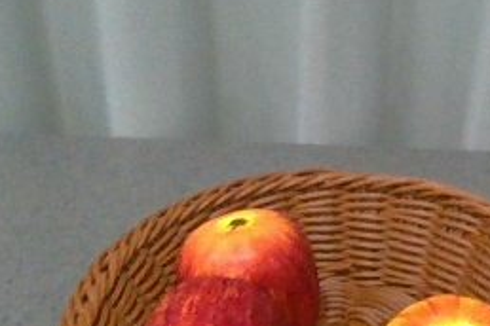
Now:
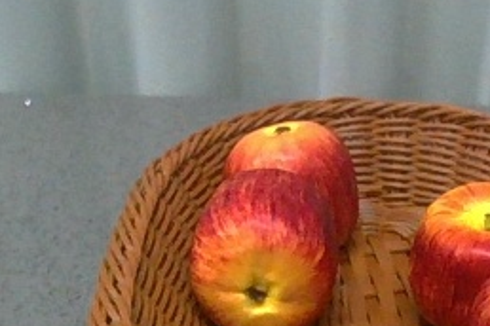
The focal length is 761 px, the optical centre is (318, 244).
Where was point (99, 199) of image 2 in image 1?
[56, 270]
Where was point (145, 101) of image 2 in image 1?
[116, 145]
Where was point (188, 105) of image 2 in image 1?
[161, 148]
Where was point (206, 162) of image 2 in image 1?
[159, 249]
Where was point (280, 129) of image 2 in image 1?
[235, 222]
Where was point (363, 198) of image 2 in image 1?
[331, 277]
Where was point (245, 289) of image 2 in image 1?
out of view
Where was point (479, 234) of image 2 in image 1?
out of view
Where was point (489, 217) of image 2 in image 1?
out of view
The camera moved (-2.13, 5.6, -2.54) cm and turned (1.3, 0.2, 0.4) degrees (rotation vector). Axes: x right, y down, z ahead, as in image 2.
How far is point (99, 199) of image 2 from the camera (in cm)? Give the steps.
In image 1: (56, 270)
Lens distortion: small
Without the rotation = (56, 270) rotated by (-1.3, -0.2, -0.4) degrees = (53, 289)
Shift in y = 289 − 199 = 90 px
Pixels from centre = 289 − 244 = 45 px
Depth = (focal length × move down − pixels from centre × move ahead) / shift = (761 × 5.6 − 45 × (-2.54)) / 90 = (4261.6 − (-114.3)) / 90 = 4375.9 / 90 = 48.6 cm
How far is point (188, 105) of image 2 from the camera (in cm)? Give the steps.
In image 1: (161, 148)
Lens distortion: small
Without the rotation = (161, 148) rotated by (-1.3, -0.2, -0.4) degrees = (158, 167)
Shift in y = 167 − 105 = 62 px
Pixels from centre = 167 − 244 = -77 px
Depth = (focal length × move down − pixels from centre × move ahead) / shift = (761 × 5.6 − (-77) × (-2.54)) / 62 = (4261.6 − 195.58) / 62 = 4066.02 / 62 = 65.6 cm
